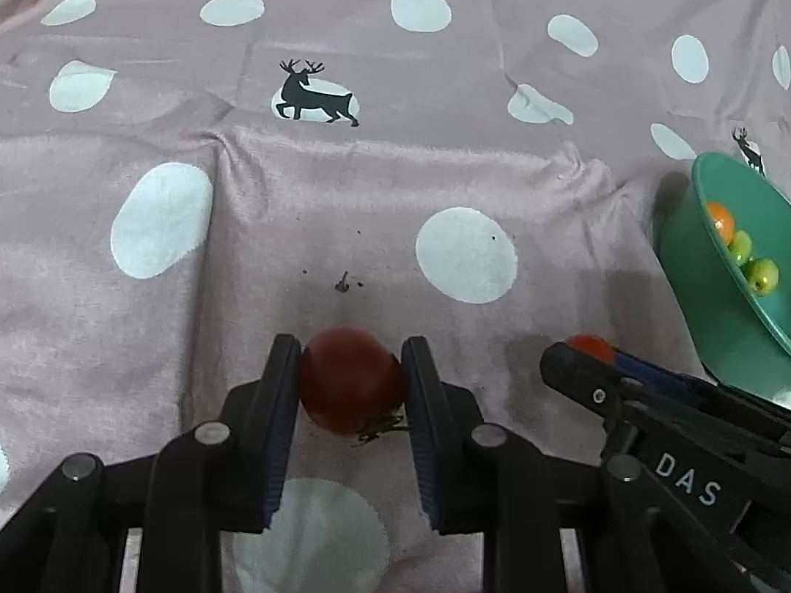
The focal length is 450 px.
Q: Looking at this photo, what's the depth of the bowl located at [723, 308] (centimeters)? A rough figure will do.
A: The estimated depth of the bowl located at [723, 308] from the camera is 20 cm.
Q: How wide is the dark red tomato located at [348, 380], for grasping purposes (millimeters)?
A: The dark red tomato located at [348, 380] has a width of 26 mm.
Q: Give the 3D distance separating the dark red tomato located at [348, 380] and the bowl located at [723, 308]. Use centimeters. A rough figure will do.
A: The vector from the dark red tomato located at [348, 380] to the bowl located at [723, 308] has a length of 24 cm.
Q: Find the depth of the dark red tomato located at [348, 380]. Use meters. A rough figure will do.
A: Along the camera's viewing axis, the dark red tomato located at [348, 380] is 0.11 m out.
